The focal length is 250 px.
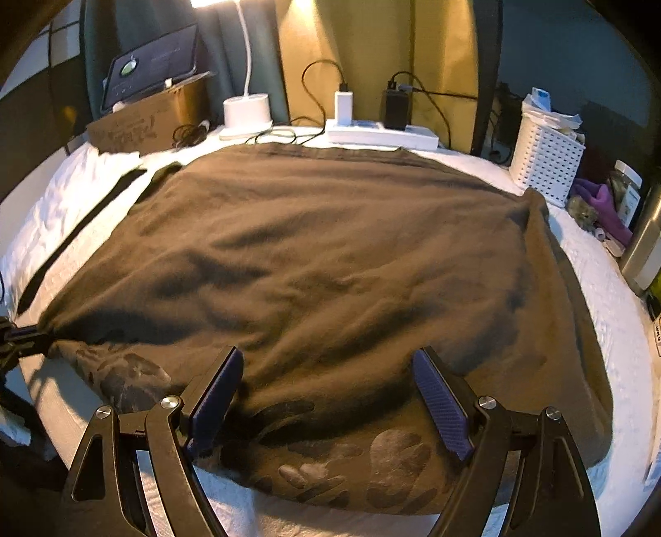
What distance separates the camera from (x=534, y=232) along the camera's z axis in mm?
181

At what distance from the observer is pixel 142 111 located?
12.22 inches

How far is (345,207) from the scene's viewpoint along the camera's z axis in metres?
0.21

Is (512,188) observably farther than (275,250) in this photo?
Yes

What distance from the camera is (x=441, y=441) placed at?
0.309 ft

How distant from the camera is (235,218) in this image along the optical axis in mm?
203

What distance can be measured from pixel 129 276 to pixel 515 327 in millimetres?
268

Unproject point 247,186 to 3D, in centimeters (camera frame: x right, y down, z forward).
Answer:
(-8.4, -9.9, 24.1)

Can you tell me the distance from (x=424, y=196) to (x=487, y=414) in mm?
224

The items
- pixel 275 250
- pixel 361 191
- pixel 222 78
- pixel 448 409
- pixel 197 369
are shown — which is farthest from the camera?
pixel 222 78

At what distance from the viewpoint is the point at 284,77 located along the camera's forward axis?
0.36 m

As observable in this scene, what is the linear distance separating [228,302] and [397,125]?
1.222 feet

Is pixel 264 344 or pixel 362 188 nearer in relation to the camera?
pixel 264 344

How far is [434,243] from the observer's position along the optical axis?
172mm

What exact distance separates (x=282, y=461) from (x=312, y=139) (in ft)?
1.39

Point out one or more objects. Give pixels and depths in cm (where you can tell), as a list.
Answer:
- dark olive garment (330, 264): 16.8 cm
- white perforated basket (545, 160)
- white power strip (381, 136): 35.0 cm

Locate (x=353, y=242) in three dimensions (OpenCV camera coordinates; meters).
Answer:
(0.018, -0.028, 0.180)

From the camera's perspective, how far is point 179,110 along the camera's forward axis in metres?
0.34
